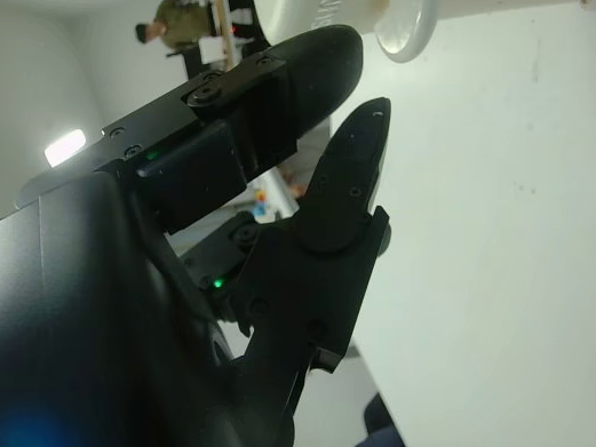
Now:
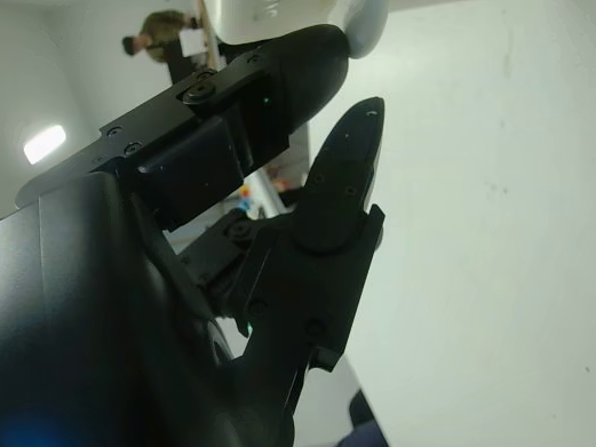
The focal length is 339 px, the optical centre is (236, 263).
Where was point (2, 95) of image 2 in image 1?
[25, 100]
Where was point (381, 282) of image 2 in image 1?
[402, 284]
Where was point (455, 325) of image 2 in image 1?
[479, 325]
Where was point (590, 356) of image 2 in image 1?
out of view
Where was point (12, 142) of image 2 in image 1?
[32, 146]
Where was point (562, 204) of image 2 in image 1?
[587, 204]
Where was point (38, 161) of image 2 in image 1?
[57, 165]
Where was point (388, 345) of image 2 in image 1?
[408, 347]
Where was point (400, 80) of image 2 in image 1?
[427, 86]
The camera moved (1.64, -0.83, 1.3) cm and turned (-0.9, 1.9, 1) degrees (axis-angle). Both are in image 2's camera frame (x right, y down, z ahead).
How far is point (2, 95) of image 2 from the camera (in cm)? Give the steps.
In image 1: (25, 100)
Lens distortion: small
Without the rotation = (25, 100) rotated by (0.9, -1.9, -1) degrees = (4, 94)
Parallax in x = 4 - 2 = 2 px, too small to triangulate
Depth by eye ~ 312.8 cm
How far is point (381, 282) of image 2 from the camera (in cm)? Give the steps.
In image 1: (402, 284)
Lens distortion: small
Without the rotation = (402, 284) rotated by (0.9, -1.9, -1) degrees = (388, 276)
Parallax in x = 388 - 381 = 7 px, too small to triangulate
Depth by eye ~ 45.9 cm
